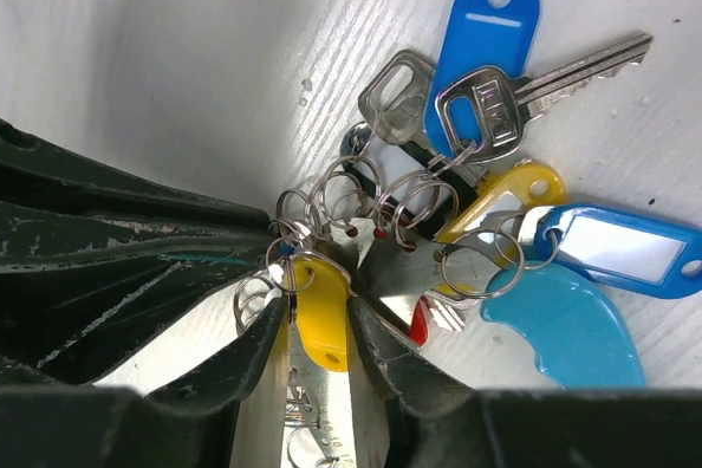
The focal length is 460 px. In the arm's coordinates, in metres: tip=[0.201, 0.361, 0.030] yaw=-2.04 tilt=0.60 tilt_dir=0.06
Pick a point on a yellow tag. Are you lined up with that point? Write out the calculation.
Yellow tag: pixel (322, 301)
Where the gripper would land if lowered straight down: (320, 301)
Offset right in the picture ≈ 0.000 m
Offset up in the picture ≈ 0.000 m
Picture right, in the arm's axes = (cos(yaw), sin(yaw)) = (cos(-2.04), sin(-2.04)) = (-0.452, -0.892)
Picture up, in the arm's axes = (-sin(yaw), cos(yaw)) = (0.892, -0.452)
Move = offset right * picture right + offset up * picture up = 0.000 * (-0.452, -0.892) + 0.000 * (0.892, -0.452) = (0.000, 0.000) m
New position = tip + move = (0.201, 0.361) + (0.000, 0.000) = (0.201, 0.361) m
Length of the move = sqrt(0.000^2 + 0.000^2) = 0.000 m
Lined up (within 0.02 m)? 0.000 < 0.02, so yes
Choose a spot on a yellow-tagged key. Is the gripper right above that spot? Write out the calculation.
Yellow-tagged key: pixel (530, 186)
Where the gripper would land if lowered straight down: (320, 301)
Offset right in the picture ≈ 0.058 m
Offset up in the picture ≈ 0.041 m
Picture right, in the arm's axes = (cos(yaw), sin(yaw)) = (cos(-2.04), sin(-2.04)) = (-0.452, -0.892)
Picture up, in the arm's axes = (-sin(yaw), cos(yaw)) = (0.892, -0.452)
Move = offset right * picture right + offset up * picture up = 0.058 * (-0.452, -0.892) + 0.041 * (0.892, -0.452) = (0.010, -0.070) m
New position = tip + move = (0.201, 0.361) + (0.010, -0.070) = (0.211, 0.291) m
Length of the move = sqrt(0.010^2 + (-0.070)^2) = 0.071 m
Lined up (within 0.02 m)? 0.071 >= 0.02, so no
